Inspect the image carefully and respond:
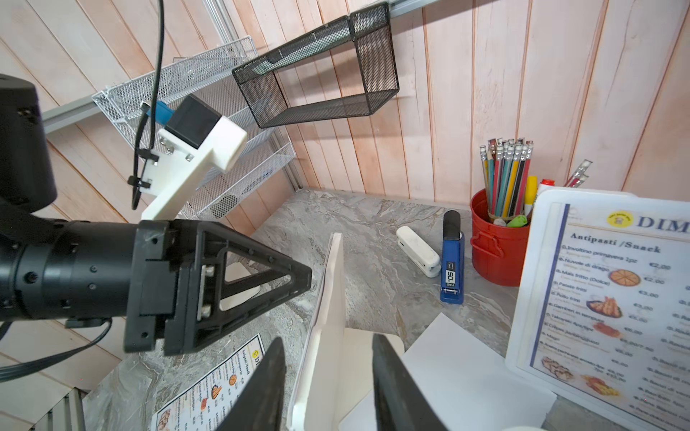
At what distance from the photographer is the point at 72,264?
0.132 metres

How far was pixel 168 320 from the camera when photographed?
127mm

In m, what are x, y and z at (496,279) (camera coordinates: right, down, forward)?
(0.260, 0.099, 0.379)

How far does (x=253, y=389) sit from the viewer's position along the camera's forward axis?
68mm

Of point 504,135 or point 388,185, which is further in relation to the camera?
point 388,185

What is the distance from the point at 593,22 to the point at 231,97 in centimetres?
71.4

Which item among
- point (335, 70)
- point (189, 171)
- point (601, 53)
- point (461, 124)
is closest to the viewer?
point (189, 171)

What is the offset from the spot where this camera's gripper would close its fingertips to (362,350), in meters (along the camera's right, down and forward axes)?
(0.048, 0.152, 0.284)

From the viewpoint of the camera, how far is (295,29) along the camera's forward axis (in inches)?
22.19

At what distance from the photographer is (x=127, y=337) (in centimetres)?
12.3

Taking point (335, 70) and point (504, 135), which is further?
point (335, 70)

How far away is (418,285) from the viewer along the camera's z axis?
1.408 ft

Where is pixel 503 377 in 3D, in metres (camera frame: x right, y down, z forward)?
(0.214, 0.191, 0.298)

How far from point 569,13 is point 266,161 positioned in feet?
2.033

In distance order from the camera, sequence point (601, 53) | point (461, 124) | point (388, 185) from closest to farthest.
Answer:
point (601, 53)
point (461, 124)
point (388, 185)

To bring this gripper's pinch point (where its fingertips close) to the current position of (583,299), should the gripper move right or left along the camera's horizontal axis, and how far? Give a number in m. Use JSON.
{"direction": "right", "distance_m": 0.238}

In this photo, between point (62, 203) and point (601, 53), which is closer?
point (601, 53)

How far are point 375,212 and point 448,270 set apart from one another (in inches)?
10.34

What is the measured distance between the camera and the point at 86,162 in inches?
19.45

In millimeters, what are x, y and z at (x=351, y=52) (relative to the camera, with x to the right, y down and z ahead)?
(44, -324, 525)

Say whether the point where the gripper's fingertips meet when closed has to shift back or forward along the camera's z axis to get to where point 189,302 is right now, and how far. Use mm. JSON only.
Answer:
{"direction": "forward", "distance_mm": 35}

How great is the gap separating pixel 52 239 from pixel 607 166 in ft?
2.109

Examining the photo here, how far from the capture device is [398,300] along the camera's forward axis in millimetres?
422

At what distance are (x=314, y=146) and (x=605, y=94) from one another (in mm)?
606

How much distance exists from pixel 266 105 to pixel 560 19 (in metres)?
0.561

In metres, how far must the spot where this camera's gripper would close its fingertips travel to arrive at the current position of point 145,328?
0.103

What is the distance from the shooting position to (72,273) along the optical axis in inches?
5.18
